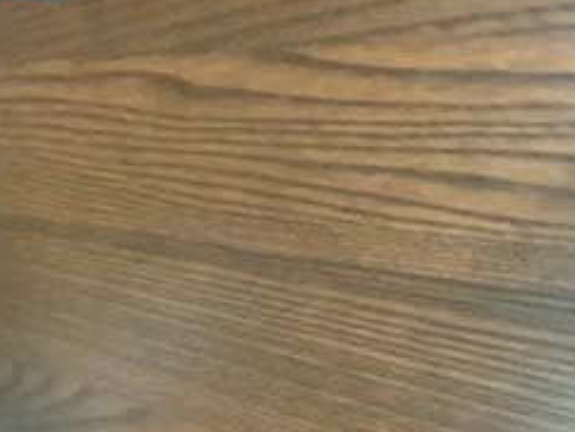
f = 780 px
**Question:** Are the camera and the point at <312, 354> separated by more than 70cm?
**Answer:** no

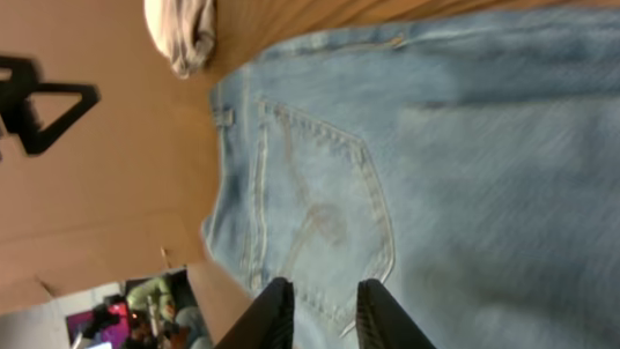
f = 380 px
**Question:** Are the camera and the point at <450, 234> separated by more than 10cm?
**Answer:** yes

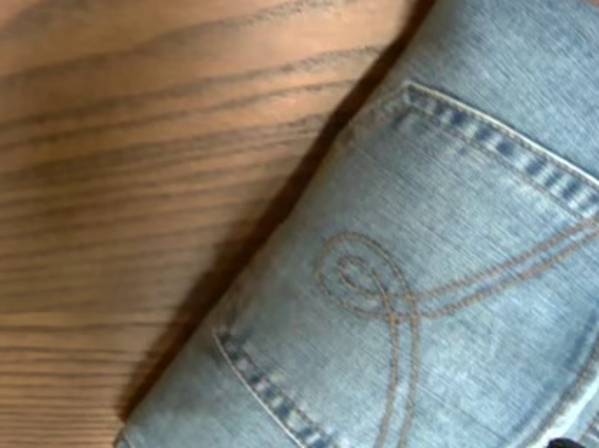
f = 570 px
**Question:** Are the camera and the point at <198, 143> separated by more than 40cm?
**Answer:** no

